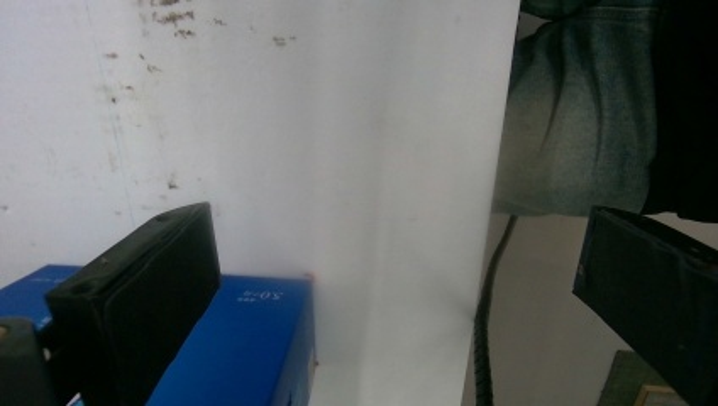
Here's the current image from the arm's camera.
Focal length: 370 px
Camera distance of point (527, 345) (millimetres)? Just the number.
=> 1127
Can you tell if point (265, 95) is closer to the camera than point (508, 127)? (yes/no)
=> yes
Do you think point (630, 378) or point (85, 120) is closer to the camera?
=> point (85, 120)
Need depth of point (600, 342) from the camera. (Unit: millimetres) Just the number.
=> 1113
Report the depth value at point (647, 323). (Unit: millimetres) Just the number.
=> 74
How far is point (630, 378) located from point (600, 342) (millimetres)? Just the number.
=> 176
